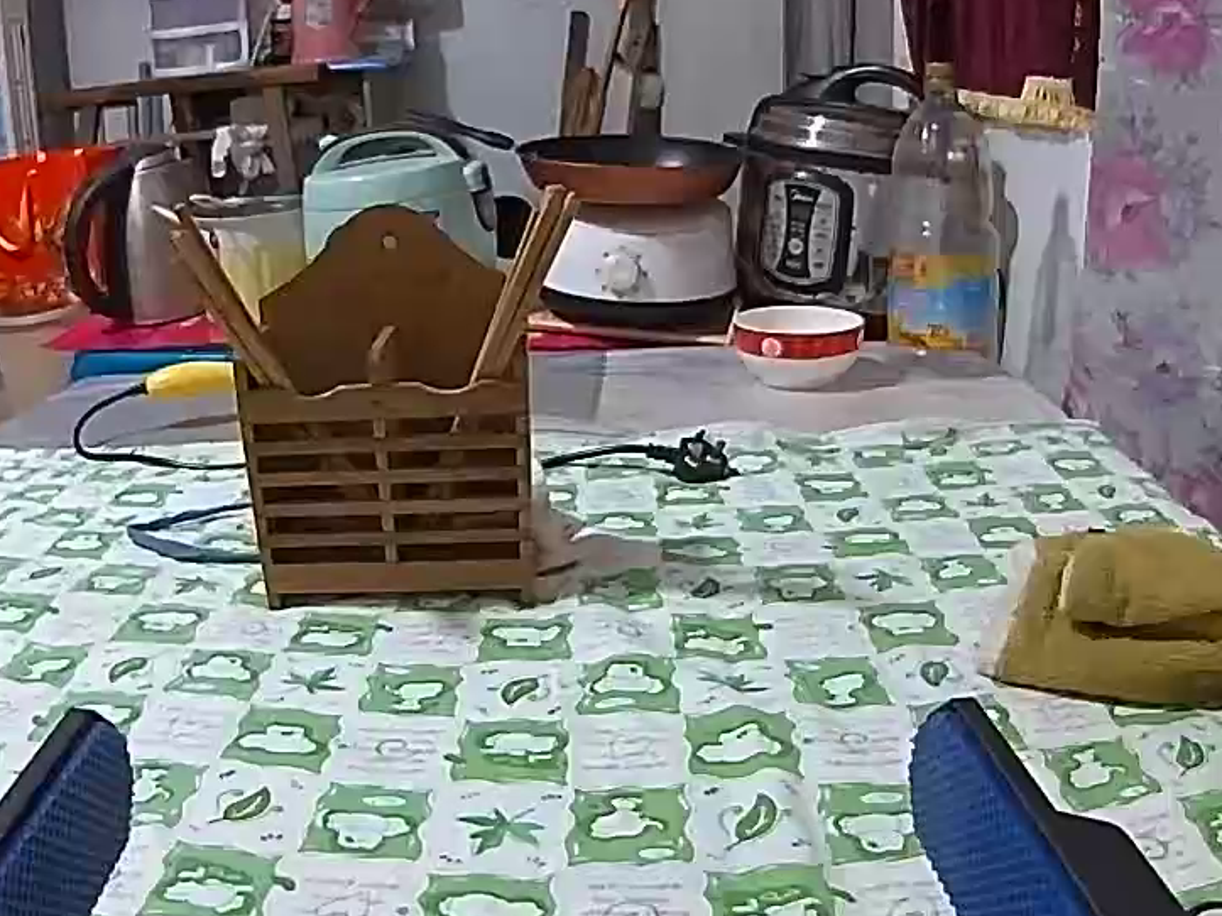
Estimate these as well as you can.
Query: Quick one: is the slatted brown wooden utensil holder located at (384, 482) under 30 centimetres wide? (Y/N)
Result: Y.
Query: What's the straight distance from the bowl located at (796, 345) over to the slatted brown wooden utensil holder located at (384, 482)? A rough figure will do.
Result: 49 centimetres.
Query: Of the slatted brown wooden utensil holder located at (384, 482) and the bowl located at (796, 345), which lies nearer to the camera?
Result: The slatted brown wooden utensil holder.
